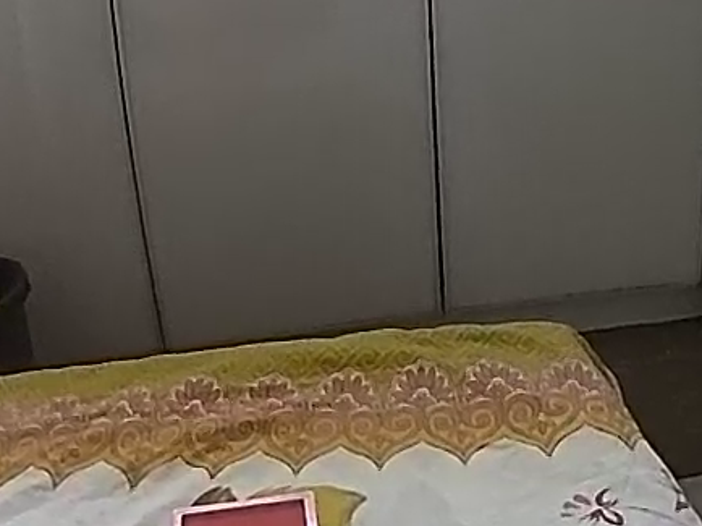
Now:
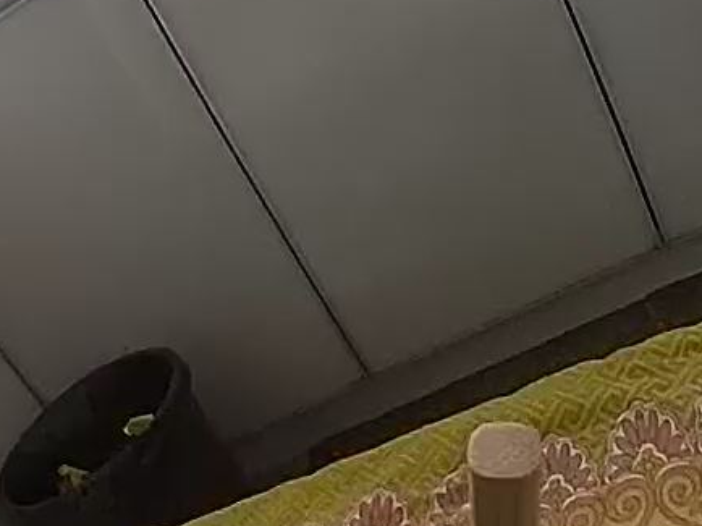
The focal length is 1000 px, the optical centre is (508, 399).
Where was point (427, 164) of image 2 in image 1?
[276, 181]
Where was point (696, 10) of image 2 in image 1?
[531, 126]
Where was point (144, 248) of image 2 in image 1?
[20, 172]
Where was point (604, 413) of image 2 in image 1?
[393, 362]
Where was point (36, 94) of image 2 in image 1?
out of view
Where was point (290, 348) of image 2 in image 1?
[107, 303]
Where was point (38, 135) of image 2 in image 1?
out of view
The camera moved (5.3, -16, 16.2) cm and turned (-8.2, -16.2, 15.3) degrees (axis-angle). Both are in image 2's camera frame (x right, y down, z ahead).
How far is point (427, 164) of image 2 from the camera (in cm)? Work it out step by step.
Same point in image 1: (276, 181)
Lens distortion: too large to triangulate
Depth ≈ 110.6 cm
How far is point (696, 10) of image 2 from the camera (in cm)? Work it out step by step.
Same point in image 1: (531, 126)
Lens distortion: too large to triangulate
Depth ≈ 105.0 cm
